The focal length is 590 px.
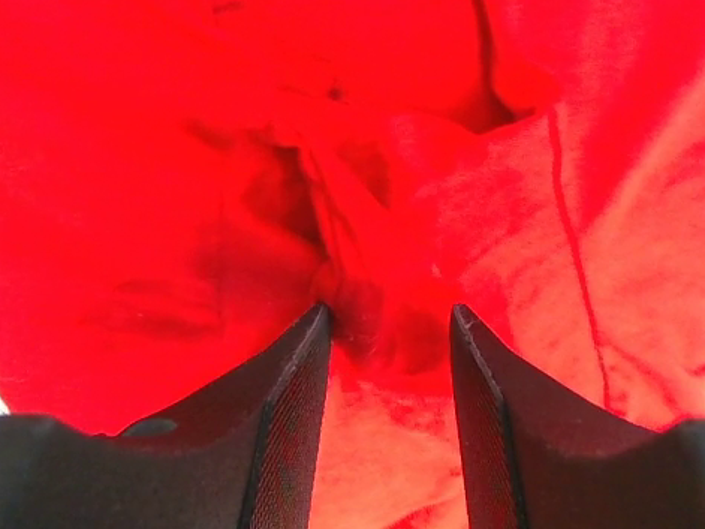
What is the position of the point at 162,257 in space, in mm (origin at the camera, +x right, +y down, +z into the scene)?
(-46, -2, 148)

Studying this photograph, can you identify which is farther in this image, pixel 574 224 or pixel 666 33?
pixel 574 224

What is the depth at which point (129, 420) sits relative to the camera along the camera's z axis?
17.1 centimetres

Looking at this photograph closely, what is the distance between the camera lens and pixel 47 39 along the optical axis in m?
0.12

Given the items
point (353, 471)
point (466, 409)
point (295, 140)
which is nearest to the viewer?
point (466, 409)

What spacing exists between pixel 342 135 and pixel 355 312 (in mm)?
46

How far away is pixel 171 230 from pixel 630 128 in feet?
0.42

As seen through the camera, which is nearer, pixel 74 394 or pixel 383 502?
pixel 74 394

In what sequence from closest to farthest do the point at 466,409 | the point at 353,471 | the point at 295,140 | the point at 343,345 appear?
the point at 466,409 < the point at 295,140 < the point at 343,345 < the point at 353,471

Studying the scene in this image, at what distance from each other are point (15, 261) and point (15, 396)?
0.139ft

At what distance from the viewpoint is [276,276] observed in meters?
0.15

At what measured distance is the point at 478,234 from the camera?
0.16 meters

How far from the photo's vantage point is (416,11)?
0.13 m

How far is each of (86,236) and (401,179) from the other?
0.247 ft

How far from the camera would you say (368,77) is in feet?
0.46

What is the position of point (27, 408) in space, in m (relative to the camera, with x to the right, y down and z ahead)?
(-0.086, 0.038, 0.163)

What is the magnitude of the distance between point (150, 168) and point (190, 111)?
1.7 cm

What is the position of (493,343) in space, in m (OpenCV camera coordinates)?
(0.027, 0.015, 0.112)

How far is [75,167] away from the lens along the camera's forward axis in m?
0.13

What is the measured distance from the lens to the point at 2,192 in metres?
0.13

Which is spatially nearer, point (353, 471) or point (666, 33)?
point (666, 33)

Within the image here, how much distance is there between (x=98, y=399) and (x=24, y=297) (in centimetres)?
3.7

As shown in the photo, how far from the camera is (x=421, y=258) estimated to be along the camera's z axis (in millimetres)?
156
